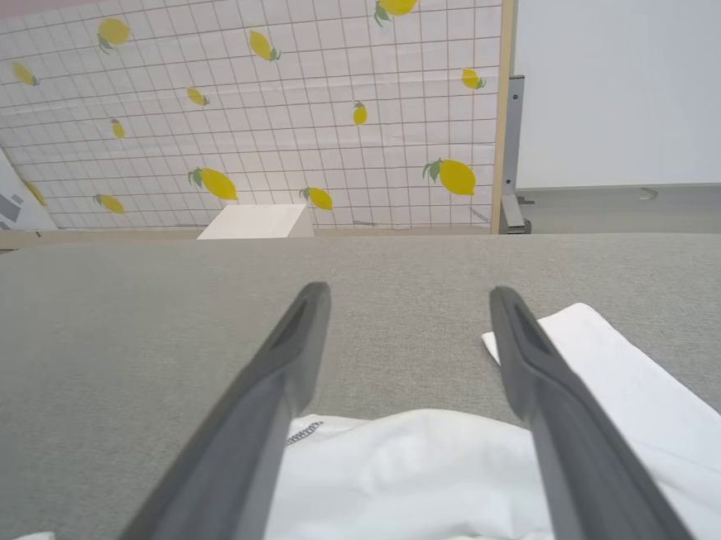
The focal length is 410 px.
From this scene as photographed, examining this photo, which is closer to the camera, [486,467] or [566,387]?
[566,387]

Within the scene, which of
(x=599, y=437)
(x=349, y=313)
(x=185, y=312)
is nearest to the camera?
(x=599, y=437)

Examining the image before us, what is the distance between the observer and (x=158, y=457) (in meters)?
0.287

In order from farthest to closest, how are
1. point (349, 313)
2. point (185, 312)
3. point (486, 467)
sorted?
point (185, 312) > point (349, 313) > point (486, 467)

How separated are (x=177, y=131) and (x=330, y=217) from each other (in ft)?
1.323

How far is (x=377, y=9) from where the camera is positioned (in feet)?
2.400

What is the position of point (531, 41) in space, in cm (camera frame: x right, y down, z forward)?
(37.9, -50.6, 85.3)

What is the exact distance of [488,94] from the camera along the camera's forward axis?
2.555 ft

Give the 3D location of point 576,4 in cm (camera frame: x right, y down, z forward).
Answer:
(45.1, -55.7, 79.1)

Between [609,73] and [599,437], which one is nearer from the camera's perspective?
[599,437]

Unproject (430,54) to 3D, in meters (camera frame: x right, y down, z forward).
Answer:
(0.134, -0.413, 0.757)

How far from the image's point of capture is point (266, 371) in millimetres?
80

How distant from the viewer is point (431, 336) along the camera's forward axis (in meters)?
0.332

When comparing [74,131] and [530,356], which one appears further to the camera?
[74,131]

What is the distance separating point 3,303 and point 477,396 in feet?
1.708

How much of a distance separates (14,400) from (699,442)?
50.3cm

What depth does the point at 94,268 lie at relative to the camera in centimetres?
50.9

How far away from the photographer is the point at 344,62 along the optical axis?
80.1 centimetres

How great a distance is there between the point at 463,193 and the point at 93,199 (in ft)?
3.244

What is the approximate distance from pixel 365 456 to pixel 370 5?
77.1 centimetres

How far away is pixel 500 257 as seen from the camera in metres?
0.409

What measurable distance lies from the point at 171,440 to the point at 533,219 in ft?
3.363

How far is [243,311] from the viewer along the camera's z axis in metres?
0.394
